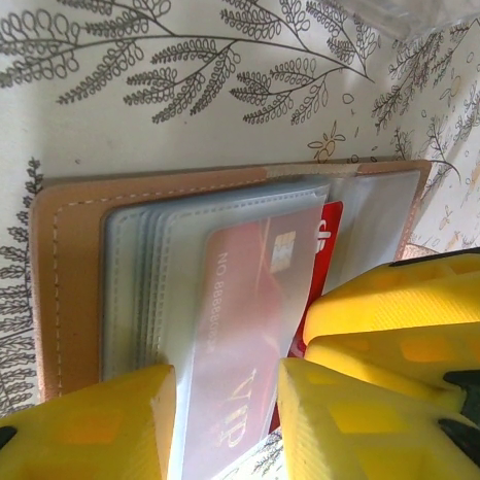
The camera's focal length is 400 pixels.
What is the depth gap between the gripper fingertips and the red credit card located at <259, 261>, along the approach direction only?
Estimated 0.018 m.

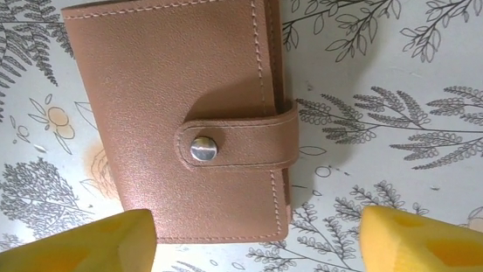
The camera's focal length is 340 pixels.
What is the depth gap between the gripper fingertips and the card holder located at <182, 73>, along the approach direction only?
Estimated 0.041 m.

